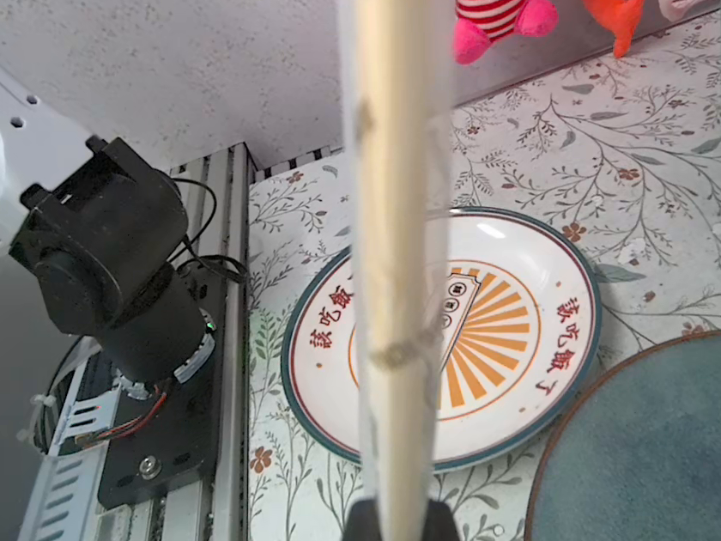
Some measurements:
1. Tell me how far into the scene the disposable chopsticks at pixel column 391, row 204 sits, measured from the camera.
Roughly 5.8 cm.
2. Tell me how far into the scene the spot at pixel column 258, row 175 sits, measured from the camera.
Roughly 65.8 cm.
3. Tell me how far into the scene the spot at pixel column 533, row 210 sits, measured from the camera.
Roughly 43.9 cm.
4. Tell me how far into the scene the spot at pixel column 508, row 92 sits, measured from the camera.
Roughly 58.5 cm.
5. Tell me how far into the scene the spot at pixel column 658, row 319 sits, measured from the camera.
Roughly 33.5 cm.
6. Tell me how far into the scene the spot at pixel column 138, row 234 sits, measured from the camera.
Roughly 35.2 cm.
